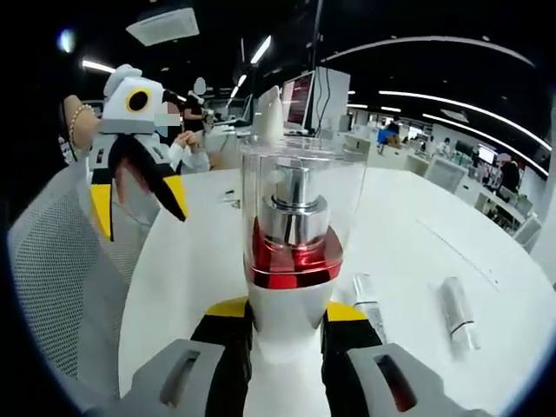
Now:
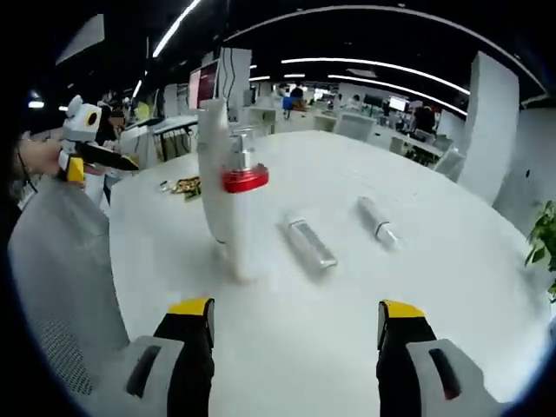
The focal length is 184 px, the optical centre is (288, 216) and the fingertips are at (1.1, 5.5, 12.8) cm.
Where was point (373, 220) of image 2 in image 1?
[456, 314]
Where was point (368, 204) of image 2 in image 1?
[457, 292]
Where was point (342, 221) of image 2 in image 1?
[419, 305]
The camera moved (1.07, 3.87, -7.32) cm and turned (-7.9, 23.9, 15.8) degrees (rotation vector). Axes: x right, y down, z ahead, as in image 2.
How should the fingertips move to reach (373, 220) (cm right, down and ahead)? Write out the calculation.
Same point in image 1: (456, 314)
Lens distortion: too large to triangulate
Depth ≈ 28.7 cm
Right of the camera ≈ 14.4 cm
Down from the camera ≈ 0.6 cm
From the fingertips = (right, down, depth) − fingertips = (14.4, 0.6, 28.7) − (1.1, 5.5, 12.8) = (13.3, -4.9, 15.9) cm
If I closed now, would that point be between the fingertips? no
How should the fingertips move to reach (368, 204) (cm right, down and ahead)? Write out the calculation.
Same point in image 1: (457, 292)
Lens distortion: too large to triangulate
Depth ≈ 31.5 cm
Right of the camera ≈ 14.7 cm
Down from the camera ≈ -2.2 cm
From the fingertips = (right, down, depth) − fingertips = (14.7, -2.2, 31.5) − (1.1, 5.5, 12.8) = (13.6, -7.7, 18.7) cm
If I closed now, would that point be between the fingertips? no
